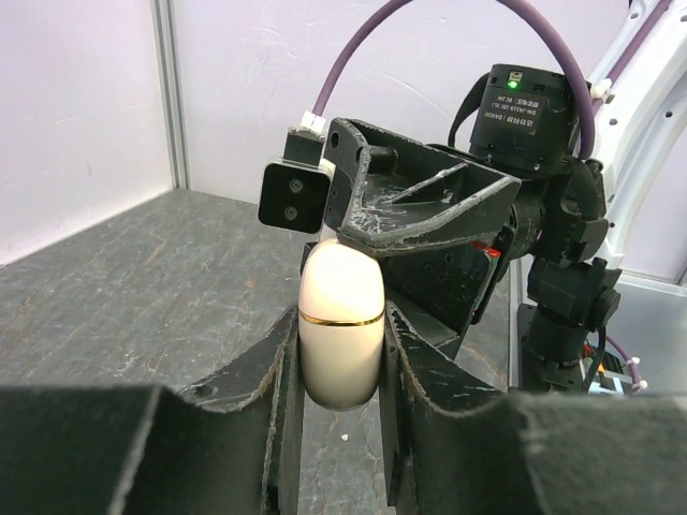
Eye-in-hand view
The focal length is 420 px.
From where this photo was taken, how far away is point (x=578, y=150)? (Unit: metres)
Around 0.272 m.

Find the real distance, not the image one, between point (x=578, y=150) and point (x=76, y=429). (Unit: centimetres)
Around 30.6 cm.

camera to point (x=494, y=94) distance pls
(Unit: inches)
Around 9.3 in.

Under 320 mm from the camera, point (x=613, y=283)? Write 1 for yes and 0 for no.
0

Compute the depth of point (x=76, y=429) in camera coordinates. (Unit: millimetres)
Around 32 mm.

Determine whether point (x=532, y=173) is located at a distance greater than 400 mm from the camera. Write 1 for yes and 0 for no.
0

